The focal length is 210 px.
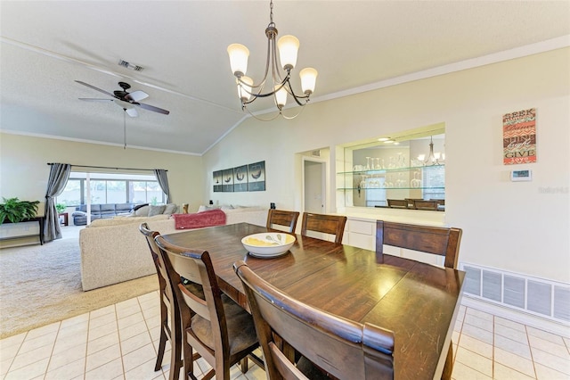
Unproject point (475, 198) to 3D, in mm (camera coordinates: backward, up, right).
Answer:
(-2160, -87, 1963)

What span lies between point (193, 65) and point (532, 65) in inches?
142

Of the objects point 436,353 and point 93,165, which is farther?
point 93,165

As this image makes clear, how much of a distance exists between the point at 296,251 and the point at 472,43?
250 cm

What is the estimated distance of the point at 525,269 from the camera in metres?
1.91

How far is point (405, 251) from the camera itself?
2508 millimetres

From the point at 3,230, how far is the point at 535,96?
28.8 feet

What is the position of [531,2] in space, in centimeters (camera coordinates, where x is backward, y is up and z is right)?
(-154, 138, 182)

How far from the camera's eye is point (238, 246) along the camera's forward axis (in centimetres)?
149

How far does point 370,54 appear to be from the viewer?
2.29 metres

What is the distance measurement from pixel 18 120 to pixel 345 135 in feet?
21.7

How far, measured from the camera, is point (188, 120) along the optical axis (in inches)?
198

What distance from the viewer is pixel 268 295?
462 millimetres

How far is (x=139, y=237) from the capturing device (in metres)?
2.86

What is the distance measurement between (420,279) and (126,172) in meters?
7.34

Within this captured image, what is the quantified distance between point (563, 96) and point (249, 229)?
9.58 ft

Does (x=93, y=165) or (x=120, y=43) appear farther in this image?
(x=93, y=165)

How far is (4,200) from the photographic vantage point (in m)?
4.53

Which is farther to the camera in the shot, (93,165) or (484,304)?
(93,165)

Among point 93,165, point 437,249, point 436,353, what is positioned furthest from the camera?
point 93,165

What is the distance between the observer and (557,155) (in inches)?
69.6

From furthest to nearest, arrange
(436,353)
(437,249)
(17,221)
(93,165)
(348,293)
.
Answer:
(93,165) → (17,221) → (437,249) → (348,293) → (436,353)

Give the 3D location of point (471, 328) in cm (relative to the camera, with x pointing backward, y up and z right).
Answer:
(-182, -121, 162)
